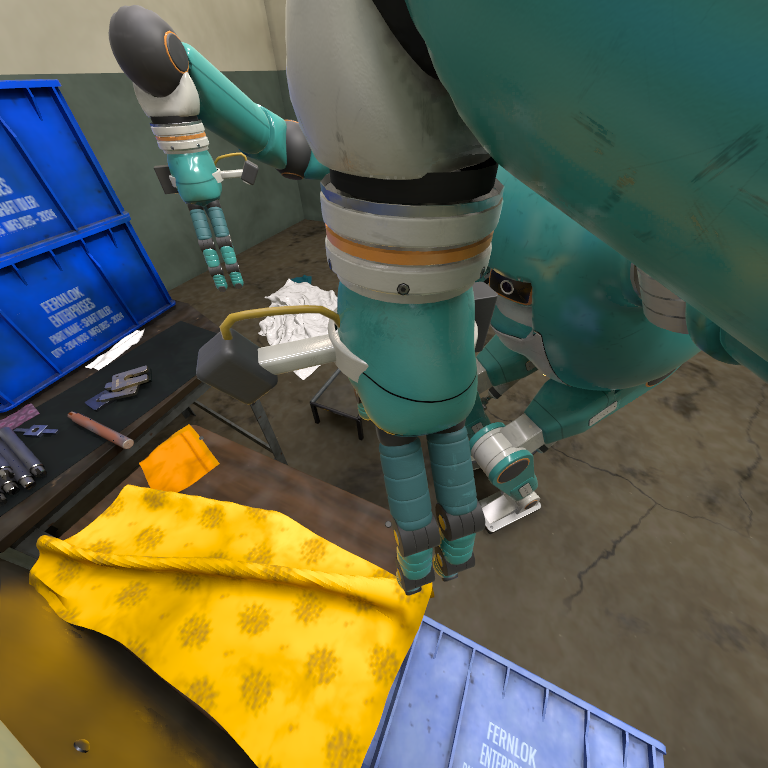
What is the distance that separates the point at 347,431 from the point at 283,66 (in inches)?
113.04

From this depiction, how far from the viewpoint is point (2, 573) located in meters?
0.393

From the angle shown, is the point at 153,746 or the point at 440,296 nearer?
the point at 440,296

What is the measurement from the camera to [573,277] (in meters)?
0.399

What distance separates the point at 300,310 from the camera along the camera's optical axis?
0.390 feet

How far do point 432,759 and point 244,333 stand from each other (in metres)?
1.757

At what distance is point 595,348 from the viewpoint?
0.470 m

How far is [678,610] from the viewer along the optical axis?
82.1 centimetres

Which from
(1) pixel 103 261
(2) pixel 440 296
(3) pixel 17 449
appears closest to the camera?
(2) pixel 440 296

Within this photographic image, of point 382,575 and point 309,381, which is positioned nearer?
point 382,575

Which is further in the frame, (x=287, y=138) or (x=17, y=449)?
(x=287, y=138)

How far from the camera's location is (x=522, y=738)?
48.1cm

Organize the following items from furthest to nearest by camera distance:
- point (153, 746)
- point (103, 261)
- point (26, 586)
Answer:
point (103, 261)
point (26, 586)
point (153, 746)

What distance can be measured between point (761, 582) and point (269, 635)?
1.272 meters

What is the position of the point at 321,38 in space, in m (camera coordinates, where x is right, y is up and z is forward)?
(-0.012, 0.068, 0.063)

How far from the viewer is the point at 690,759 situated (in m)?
0.645

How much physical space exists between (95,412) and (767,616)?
62.51 inches

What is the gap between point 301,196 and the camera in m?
3.020

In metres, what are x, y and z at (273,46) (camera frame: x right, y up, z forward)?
(-0.809, 2.471, 2.343)

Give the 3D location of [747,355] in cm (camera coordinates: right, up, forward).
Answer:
(24.7, 1.9, 21.7)

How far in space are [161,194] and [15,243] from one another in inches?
72.78

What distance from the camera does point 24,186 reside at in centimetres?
53.0

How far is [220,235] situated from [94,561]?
0.446 metres
